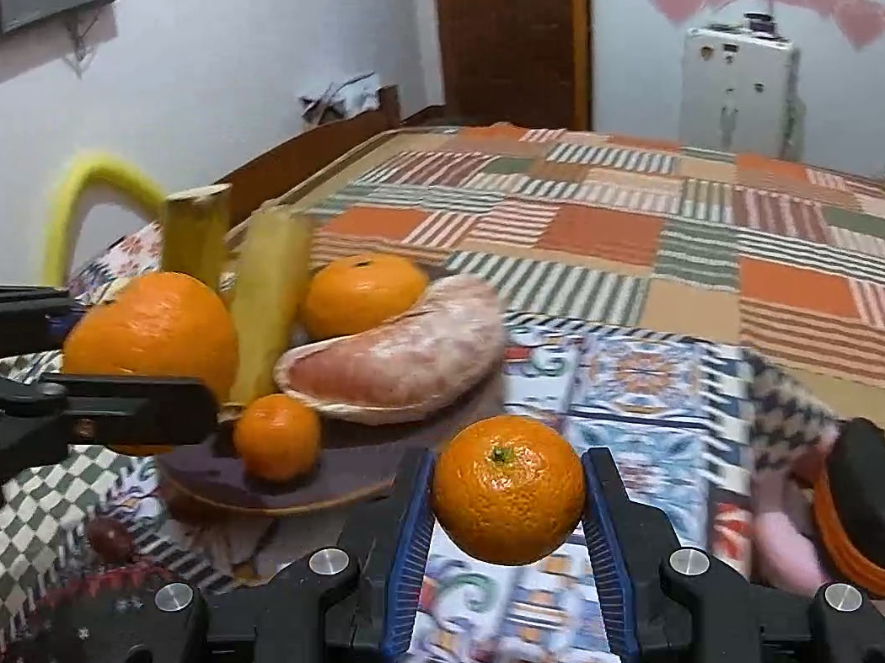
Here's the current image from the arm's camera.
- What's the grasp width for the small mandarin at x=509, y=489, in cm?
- My estimate is 3.2 cm.
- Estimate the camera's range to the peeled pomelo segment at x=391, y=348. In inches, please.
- It's about 8.7 in away.
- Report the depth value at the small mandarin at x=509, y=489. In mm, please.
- Roughly 99 mm from the viewpoint.
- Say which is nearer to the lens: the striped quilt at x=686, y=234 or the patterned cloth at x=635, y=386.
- The patterned cloth is closer.
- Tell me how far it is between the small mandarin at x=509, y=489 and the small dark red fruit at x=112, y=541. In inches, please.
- approx 7.9 in
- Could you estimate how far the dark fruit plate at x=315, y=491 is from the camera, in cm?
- It's 18.9 cm away.
